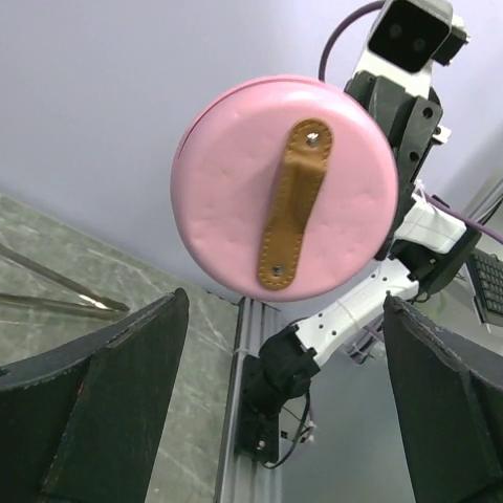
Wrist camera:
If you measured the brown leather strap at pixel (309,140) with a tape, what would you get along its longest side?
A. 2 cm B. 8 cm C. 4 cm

B

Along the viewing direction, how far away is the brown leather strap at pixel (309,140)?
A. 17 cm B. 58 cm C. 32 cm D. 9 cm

A

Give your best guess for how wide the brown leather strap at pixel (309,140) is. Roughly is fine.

2 cm

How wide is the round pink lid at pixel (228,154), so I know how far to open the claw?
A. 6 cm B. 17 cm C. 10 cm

C

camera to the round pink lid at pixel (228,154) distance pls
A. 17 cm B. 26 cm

A

